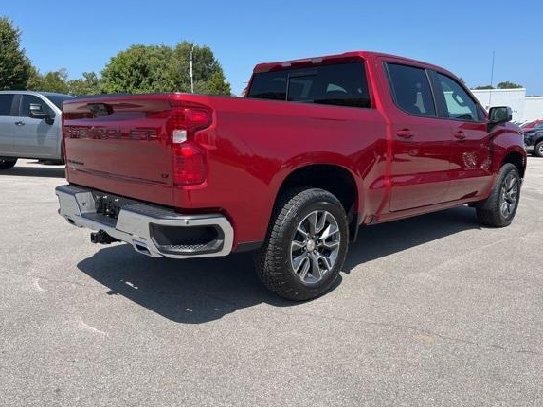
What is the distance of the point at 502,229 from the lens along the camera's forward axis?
21.2ft

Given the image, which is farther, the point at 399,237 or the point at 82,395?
the point at 399,237

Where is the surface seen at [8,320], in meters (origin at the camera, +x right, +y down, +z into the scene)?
(-1.82, 0.81, 3.42)

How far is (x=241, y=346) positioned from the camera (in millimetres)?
3042

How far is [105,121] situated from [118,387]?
1935 mm

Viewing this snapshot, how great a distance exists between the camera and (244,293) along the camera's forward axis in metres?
3.95

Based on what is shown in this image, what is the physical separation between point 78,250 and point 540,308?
4.38m

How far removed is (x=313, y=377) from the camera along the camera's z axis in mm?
2691

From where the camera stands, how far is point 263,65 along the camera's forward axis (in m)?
5.42

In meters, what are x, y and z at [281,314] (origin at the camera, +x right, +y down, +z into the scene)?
(0.08, 0.81, 3.56)

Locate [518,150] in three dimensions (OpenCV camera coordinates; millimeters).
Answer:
(3399, -736, 6626)

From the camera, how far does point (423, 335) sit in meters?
3.22

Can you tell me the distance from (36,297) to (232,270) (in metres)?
1.64

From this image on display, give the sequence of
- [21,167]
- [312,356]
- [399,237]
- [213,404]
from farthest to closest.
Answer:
1. [21,167]
2. [399,237]
3. [312,356]
4. [213,404]

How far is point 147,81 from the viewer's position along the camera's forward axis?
5606cm

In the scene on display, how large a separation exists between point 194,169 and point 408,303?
1.98 meters

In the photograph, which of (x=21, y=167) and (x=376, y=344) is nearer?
(x=376, y=344)

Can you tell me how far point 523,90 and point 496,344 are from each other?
47838 millimetres

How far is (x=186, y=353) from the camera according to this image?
296 cm

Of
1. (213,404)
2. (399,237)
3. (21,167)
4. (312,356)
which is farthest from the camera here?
(21,167)

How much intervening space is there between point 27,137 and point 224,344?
32.6 ft

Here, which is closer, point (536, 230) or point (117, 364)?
point (117, 364)

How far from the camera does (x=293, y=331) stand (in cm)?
326
